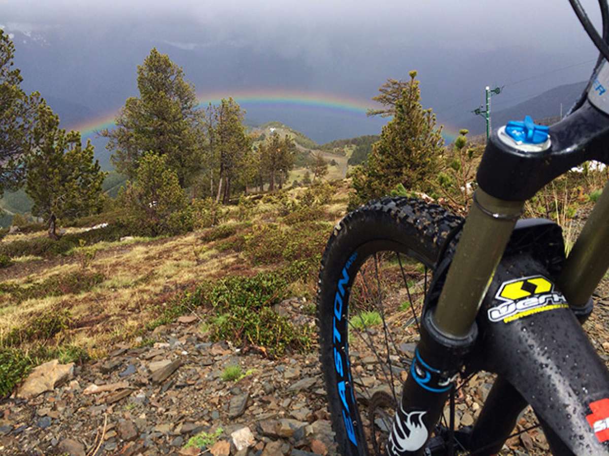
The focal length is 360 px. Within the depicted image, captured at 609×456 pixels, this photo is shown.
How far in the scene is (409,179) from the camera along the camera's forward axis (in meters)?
11.5

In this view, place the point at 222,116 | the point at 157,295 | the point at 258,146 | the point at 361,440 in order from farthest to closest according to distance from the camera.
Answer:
1. the point at 258,146
2. the point at 222,116
3. the point at 157,295
4. the point at 361,440

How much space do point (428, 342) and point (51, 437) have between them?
139 inches

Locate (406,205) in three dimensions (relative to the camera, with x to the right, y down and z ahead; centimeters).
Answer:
(44, -10, 152)

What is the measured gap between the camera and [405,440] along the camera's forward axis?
4.46 feet

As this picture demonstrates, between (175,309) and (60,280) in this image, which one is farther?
(60,280)

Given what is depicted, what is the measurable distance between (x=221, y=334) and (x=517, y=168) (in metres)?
4.54

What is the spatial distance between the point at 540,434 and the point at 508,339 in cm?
191

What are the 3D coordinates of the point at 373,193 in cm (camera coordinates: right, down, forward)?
(235, -118, 1212)

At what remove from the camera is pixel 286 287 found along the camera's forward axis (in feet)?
20.9

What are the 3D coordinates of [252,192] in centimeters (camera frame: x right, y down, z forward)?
(-926, -628, 6350)

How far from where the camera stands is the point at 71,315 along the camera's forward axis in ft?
23.8

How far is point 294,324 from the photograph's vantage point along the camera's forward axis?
16.6 ft

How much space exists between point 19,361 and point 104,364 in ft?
3.09

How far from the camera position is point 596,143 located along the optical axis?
86 centimetres

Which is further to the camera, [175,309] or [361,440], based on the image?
[175,309]

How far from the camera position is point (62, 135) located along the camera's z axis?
2109 centimetres

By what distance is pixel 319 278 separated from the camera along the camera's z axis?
84.5 inches

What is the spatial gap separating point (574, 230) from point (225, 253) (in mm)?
10024

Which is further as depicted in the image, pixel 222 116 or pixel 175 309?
pixel 222 116

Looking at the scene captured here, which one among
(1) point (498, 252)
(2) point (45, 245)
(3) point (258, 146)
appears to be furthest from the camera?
(3) point (258, 146)

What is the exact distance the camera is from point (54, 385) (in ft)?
12.7

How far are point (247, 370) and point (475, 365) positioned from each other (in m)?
3.06
